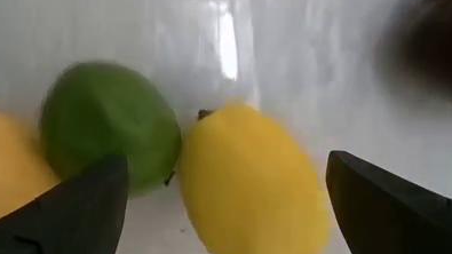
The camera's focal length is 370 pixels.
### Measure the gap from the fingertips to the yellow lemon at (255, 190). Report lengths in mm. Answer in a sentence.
Measured at the fingertips, my distance to the yellow lemon at (255, 190) is 23mm.

